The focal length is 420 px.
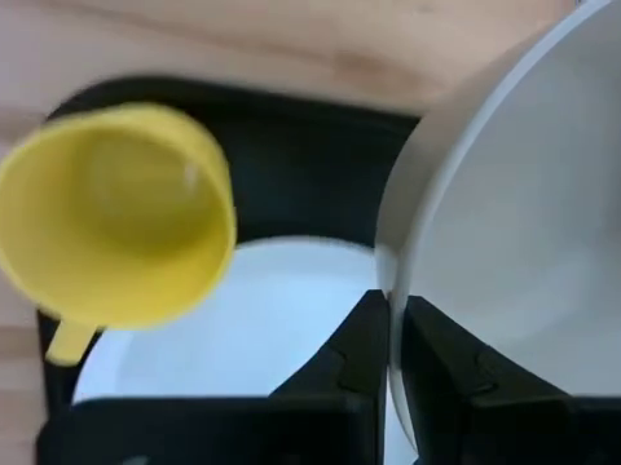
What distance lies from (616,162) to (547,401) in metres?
0.149

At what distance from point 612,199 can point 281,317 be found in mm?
231

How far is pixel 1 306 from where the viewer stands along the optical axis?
0.935 feet

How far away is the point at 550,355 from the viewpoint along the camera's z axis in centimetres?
15.7

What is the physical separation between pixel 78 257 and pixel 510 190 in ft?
0.661

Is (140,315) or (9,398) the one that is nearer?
(140,315)

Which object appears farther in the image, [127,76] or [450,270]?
[127,76]

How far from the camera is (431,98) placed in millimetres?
283

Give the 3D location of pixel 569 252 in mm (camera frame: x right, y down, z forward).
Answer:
(106, 8, 160)

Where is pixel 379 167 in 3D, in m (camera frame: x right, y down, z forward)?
(0.048, -0.045, 0.288)

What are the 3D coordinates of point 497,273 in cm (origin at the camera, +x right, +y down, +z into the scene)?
(7.3, 1.6, 15.7)

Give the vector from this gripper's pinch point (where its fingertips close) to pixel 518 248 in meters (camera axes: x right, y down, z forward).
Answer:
(0.059, -0.014, 0.048)

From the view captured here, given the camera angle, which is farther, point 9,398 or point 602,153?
point 9,398

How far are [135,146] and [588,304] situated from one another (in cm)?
24.6

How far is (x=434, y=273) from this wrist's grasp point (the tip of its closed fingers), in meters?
0.043

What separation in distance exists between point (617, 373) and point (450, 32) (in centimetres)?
23.2

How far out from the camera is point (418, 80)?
280 millimetres

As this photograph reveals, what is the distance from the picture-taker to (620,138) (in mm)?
140

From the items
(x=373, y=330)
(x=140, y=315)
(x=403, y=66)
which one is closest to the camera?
(x=373, y=330)

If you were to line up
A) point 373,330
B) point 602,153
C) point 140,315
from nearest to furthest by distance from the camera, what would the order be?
point 373,330 < point 602,153 < point 140,315

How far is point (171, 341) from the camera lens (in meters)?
0.306

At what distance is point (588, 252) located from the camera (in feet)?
0.523

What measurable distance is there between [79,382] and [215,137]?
0.610 ft

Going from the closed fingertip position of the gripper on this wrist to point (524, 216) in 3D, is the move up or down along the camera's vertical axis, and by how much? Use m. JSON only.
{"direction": "up", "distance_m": 0.026}

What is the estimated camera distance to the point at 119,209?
261mm

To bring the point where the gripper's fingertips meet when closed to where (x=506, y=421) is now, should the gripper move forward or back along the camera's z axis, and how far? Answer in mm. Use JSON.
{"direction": "back", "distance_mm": 64}

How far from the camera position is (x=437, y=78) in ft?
0.925
